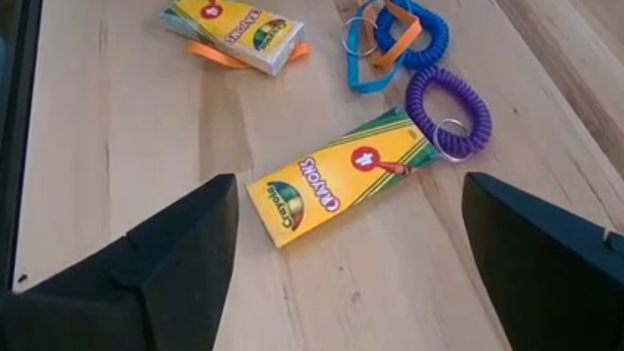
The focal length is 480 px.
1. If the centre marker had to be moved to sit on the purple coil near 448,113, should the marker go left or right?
Right
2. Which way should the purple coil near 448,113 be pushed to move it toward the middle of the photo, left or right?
Left
